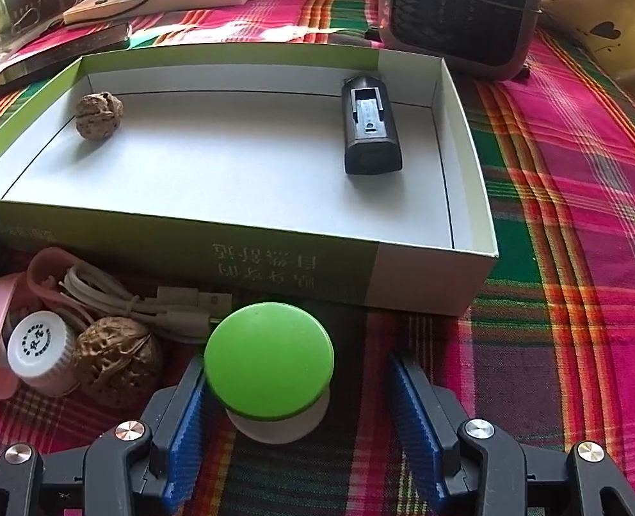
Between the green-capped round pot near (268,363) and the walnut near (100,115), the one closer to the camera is the green-capped round pot.
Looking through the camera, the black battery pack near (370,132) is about 17.1 centimetres away.
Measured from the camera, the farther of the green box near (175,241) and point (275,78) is point (275,78).
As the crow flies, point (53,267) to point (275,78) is 16.4 centimetres.
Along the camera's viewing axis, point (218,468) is 10.4 centimetres out.
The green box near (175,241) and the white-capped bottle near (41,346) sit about 5.9 centimetres from each other.
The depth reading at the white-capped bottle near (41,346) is 10.5 centimetres.
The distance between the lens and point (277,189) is 17.5 centimetres.
